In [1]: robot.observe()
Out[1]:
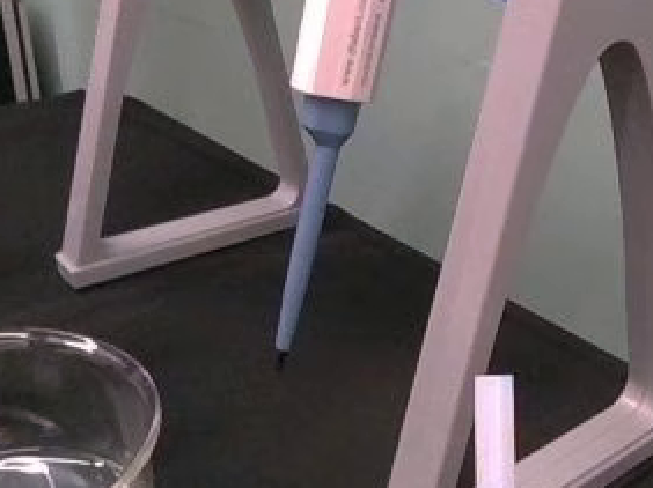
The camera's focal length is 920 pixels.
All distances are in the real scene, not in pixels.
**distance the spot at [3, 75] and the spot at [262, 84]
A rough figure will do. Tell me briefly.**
roughly 1247 millimeters

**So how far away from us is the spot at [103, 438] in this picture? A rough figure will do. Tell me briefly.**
I'd estimate 264 millimeters.

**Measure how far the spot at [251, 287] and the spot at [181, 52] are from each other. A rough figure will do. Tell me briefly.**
It's about 838 millimeters.

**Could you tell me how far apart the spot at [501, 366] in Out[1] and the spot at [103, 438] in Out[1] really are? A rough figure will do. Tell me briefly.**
roughly 242 millimeters

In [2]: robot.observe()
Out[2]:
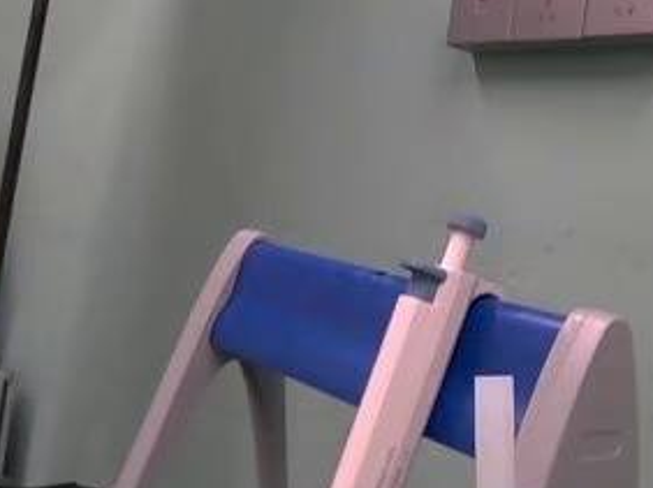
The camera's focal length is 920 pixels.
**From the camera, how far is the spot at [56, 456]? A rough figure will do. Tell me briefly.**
I'd estimate 1639 millimeters.

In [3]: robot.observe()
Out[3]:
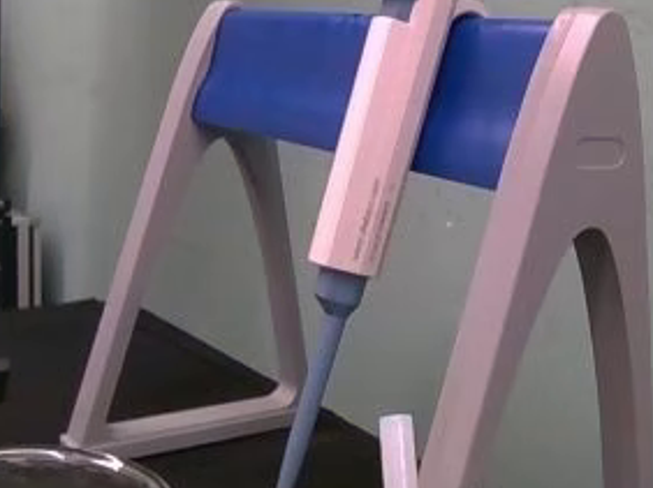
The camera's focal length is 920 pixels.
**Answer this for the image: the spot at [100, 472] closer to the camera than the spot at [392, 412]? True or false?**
true

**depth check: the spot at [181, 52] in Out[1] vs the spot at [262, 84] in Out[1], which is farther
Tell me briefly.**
Farther: the spot at [181, 52] in Out[1]

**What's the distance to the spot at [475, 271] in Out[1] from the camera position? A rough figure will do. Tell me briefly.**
It's 282 millimeters away.

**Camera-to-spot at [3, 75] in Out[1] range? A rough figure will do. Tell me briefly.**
I'd say 1668 millimeters.

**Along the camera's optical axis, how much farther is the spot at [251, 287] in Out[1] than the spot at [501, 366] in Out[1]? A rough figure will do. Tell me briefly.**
About 69 millimeters further away.

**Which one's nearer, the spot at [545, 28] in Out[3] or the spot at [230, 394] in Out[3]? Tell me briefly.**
Closer: the spot at [545, 28] in Out[3]

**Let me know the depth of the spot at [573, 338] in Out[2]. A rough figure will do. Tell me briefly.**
358 millimeters or so.

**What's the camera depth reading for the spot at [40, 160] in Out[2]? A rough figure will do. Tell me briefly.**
1814 millimeters, roughly.

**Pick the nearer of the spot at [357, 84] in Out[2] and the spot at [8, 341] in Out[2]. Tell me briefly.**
The nearer one is the spot at [357, 84] in Out[2].

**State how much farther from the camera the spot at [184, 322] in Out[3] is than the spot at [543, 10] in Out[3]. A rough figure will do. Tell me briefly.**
Around 569 millimeters, I think.

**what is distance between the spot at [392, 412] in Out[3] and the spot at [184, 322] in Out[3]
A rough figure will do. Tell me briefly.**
About 461 millimeters, straight-line.

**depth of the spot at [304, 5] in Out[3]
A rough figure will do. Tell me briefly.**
Roughly 1082 millimeters.

